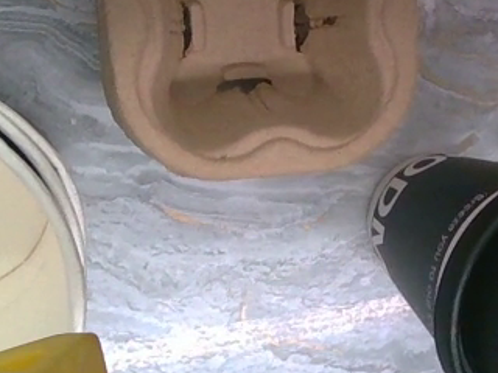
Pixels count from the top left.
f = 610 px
- If a laser dot intended for the coffee seen at (x=447, y=229) fell on the carrier seen at (x=252, y=42), would the dot be off to the right or left of where it should be?
- Left.
- If the coffee seen at (x=447, y=229) were nudged slightly to the right in the image, would the gap between it and the carrier seen at (x=252, y=42) in the photo shrink?
- No.
- If the photo were read like a map with north at the top, which of the coffee seen at (x=447, y=229) or the carrier seen at (x=252, y=42) would be further north?
- The carrier.
- If the photo were flipped upside down, which of the coffee seen at (x=447, y=229) or the carrier seen at (x=252, y=42) would end up nearer the top edge?
- The coffee.
